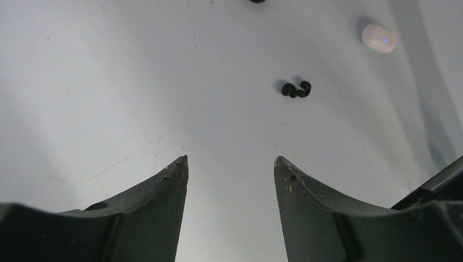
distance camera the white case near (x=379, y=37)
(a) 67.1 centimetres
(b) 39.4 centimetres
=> b
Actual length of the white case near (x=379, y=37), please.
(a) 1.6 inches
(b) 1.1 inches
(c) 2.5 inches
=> c
